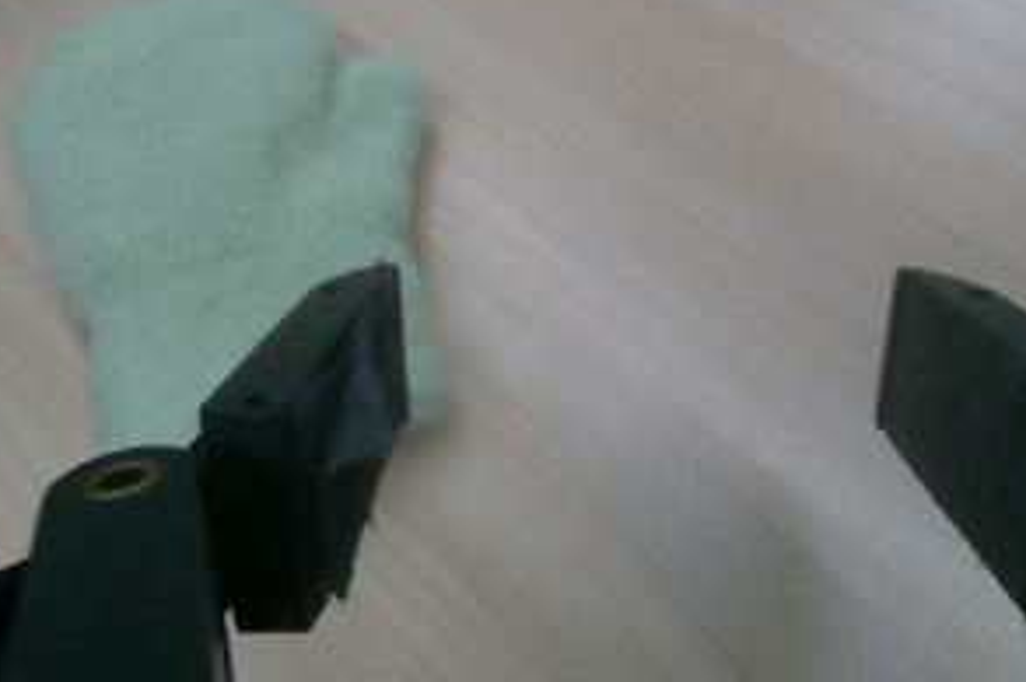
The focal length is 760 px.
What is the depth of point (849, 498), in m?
0.134
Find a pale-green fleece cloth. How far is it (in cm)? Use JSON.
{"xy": [215, 148], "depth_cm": 17.8}
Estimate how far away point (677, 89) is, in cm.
18.3
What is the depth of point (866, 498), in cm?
13.4
